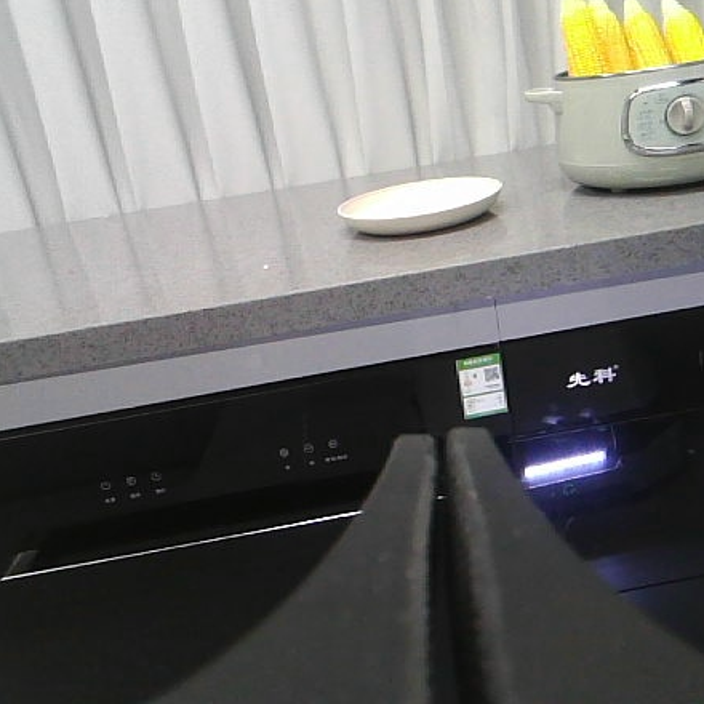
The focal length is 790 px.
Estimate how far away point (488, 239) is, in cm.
81.7
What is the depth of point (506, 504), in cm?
9.5
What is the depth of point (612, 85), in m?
0.855
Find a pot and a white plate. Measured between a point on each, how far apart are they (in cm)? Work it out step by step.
Pot: at (677, 124), depth: about 83.0 cm
White plate: at (415, 200), depth: about 101.0 cm
Offset across the image: about 28.4 cm
Depth offset = 101.0 - 83.0 = 18.0 cm
Total distance = sqrt(offset across the image^2 + depth offset^2) = sqrt(28.4^2 + 18.0^2) = 33.6 cm
